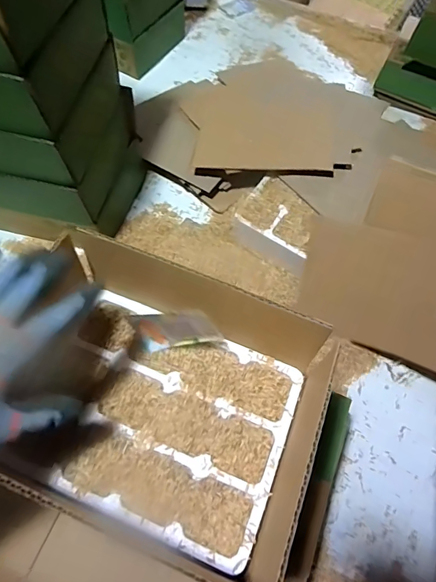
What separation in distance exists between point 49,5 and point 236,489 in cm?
49.7

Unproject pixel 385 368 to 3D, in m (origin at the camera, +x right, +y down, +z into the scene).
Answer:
(0.263, 0.118, 0.671)

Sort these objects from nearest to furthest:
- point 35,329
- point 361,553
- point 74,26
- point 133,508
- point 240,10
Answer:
point 35,329 < point 133,508 < point 74,26 < point 361,553 < point 240,10

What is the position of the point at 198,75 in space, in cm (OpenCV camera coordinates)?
(-4.2, -48.3, 92.9)

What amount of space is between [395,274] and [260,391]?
292mm

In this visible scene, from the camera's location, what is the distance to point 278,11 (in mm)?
1048

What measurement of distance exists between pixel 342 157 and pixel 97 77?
406 mm

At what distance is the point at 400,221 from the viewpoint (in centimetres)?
57.2

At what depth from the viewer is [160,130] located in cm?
81.0

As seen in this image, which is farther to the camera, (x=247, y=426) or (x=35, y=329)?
(x=247, y=426)

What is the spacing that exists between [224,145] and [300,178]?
158mm

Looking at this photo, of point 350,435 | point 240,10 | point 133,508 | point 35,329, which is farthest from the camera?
point 240,10

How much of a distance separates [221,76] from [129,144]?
0.336 m

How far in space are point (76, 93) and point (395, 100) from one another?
70.8cm

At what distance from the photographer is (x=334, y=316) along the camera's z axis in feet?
2.149

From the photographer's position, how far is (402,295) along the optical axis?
597mm

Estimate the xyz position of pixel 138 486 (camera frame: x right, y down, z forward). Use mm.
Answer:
(-68, 167, 386)

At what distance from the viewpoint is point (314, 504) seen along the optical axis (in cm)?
47.7

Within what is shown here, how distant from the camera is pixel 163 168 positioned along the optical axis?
0.777 m

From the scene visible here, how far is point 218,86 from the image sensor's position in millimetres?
891

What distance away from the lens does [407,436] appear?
0.633m

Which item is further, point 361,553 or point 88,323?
point 361,553

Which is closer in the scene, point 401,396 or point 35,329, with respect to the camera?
point 35,329
